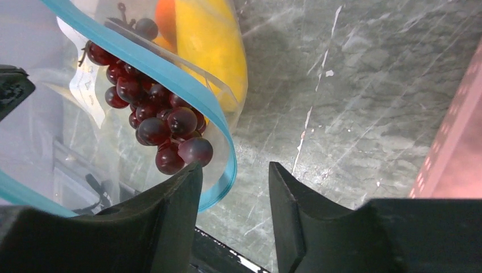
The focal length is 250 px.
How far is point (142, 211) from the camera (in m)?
0.071
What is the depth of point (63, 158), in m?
0.540
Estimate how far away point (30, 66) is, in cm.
46.4
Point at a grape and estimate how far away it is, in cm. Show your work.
Location: (161, 125)
Edge pixels: (138, 139), (167, 125)
Apparent size = sqrt((167 - 138)**2 + (139 - 125)**2) = 32 px
Physical size ~ 2.3 cm
Depth = focal length * physical size / apparent size = 250 * 2.3 / 32 = 18.0 cm
